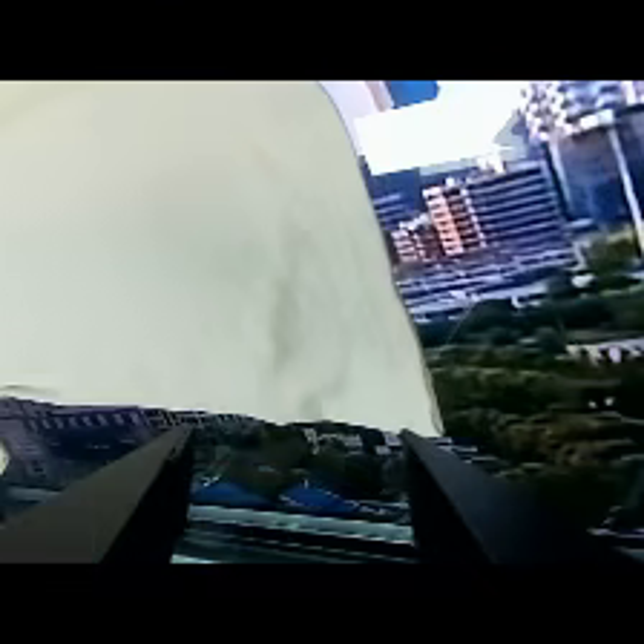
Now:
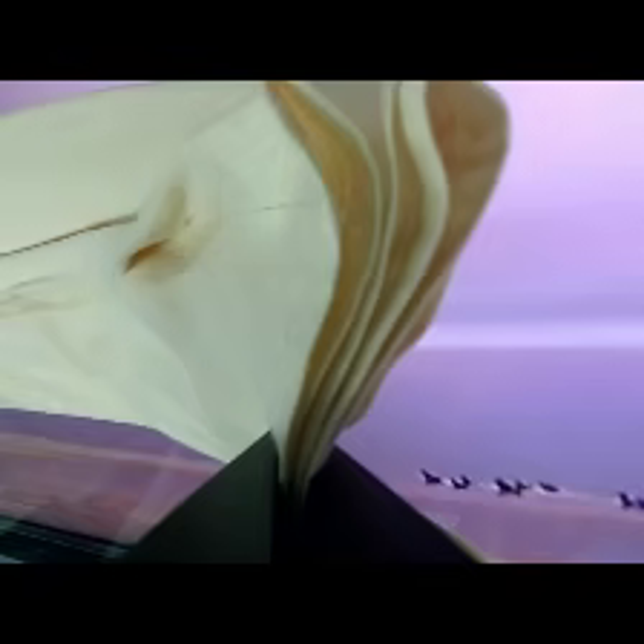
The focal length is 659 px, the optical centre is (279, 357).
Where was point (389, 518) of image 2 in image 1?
on the gripper
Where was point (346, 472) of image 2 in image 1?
on the gripper
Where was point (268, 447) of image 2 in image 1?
on the gripper
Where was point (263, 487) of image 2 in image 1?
on the gripper
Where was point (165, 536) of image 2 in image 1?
on the gripper
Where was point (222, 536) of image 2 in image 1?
on the gripper
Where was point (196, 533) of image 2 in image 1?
on the gripper
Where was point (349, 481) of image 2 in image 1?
on the gripper
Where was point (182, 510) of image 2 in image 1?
on the gripper
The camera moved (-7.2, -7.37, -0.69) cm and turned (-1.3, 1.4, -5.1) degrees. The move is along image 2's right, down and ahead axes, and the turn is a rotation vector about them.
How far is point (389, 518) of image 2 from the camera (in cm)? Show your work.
Match in image 1: it moves with the camera, so can't triangulate
Depth by eye ~ 11.3 cm
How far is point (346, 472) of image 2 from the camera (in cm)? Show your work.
Match in image 1: it moves with the camera, so can't triangulate
Depth by eye ~ 13.5 cm
